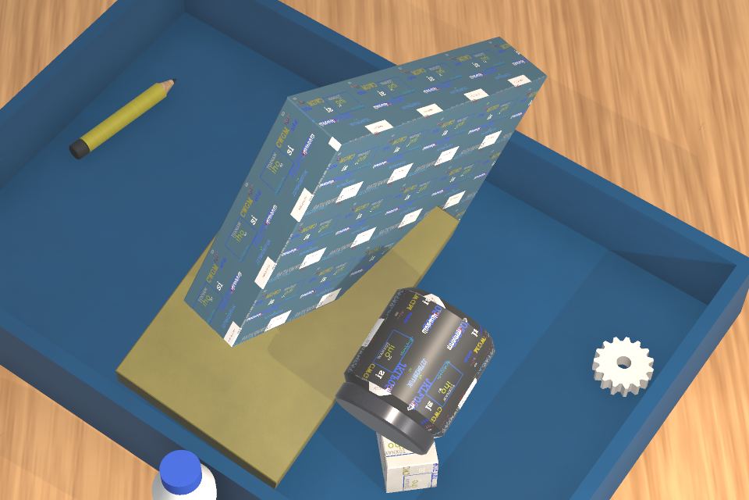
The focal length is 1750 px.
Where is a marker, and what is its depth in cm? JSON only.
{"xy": [120, 119], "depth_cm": 155.5}
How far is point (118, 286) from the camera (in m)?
1.472
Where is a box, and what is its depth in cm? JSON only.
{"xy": [357, 180], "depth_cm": 122.0}
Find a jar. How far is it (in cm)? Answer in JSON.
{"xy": [415, 369], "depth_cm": 127.3}
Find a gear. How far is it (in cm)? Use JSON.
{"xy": [619, 375], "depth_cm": 141.2}
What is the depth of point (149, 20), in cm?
159.9
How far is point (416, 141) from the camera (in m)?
1.253
